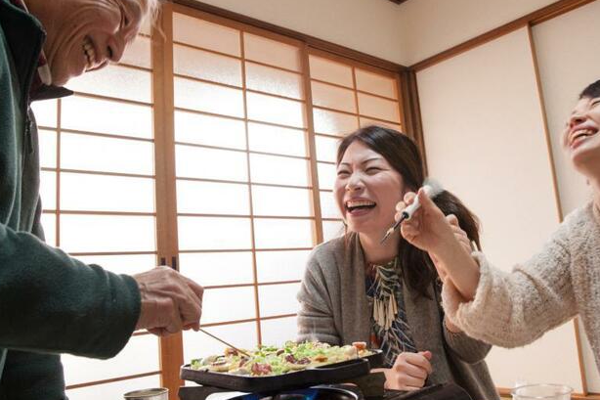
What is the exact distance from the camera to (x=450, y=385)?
1011 mm

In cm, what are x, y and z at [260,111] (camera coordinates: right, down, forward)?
(-30, -68, 397)

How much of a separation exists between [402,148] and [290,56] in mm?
2424

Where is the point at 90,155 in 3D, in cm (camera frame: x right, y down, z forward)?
(-126, -27, 320)

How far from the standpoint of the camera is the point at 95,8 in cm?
122

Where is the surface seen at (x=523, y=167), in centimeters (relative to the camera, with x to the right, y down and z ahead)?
(183, -26, 409)

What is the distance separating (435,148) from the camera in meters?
4.85

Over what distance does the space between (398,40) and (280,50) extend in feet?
4.92

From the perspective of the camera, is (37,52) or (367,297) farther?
(367,297)

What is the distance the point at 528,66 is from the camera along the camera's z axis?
4.05 m

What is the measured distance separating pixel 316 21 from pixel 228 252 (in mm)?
2162

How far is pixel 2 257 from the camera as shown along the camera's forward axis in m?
0.74

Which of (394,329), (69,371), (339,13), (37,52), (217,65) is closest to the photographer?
(37,52)

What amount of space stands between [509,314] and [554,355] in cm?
287

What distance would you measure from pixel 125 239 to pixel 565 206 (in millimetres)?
3166

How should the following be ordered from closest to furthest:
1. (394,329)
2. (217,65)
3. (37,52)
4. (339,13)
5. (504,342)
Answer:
(37,52)
(504,342)
(394,329)
(217,65)
(339,13)

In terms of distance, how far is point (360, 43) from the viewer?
473 centimetres

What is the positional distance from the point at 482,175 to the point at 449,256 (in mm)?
3205

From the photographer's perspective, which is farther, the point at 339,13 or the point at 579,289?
the point at 339,13

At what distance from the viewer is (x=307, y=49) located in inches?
170

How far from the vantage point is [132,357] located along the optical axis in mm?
3153

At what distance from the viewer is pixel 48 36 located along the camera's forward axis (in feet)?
4.01
